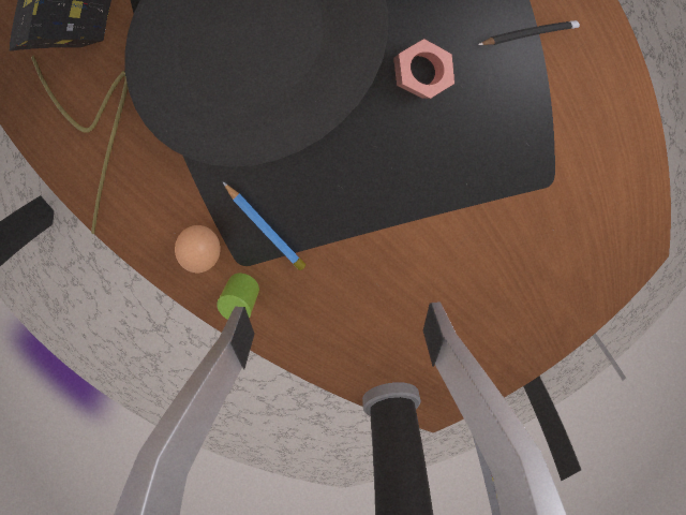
If I wanted my jaws lined up with the spot at (600, 144), how far would I slide sideways?
Answer: Right: 11.0 inches.
For alignment with the cylinder, would you move the gripper left or right?
Answer: Left.
How far does the TCP still need to travel forward to reach the level of the plate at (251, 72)?
Answer: 4.5 inches.
How far is it, along the gripper's heading, from the fingertips to the cylinder?
Answer: 3.1 inches.
Q: lateral offset of the pencil at (265, 227) from the end effector's fingertips.
Answer: Left: 2.5 inches.
how far r the fingers from the pencil at (530, 32)
Answer: 10.6 inches.
